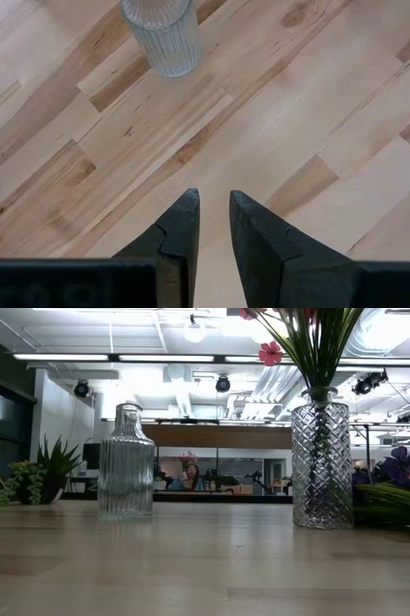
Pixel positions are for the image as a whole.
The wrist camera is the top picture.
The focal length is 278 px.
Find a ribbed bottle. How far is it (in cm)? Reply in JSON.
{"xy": [160, 34], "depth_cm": 21.7}
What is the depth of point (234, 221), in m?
0.09
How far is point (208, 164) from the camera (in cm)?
27.4
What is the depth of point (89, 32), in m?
0.31
